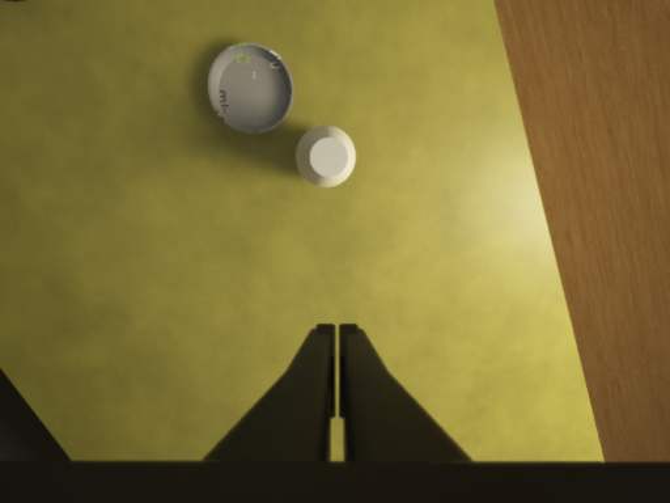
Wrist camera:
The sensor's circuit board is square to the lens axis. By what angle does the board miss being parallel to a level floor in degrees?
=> 16°.
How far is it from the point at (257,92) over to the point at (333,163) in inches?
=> 6 inches.
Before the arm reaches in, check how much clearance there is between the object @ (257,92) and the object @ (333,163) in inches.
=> 1 inch.
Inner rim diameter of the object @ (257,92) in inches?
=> 3 inches.
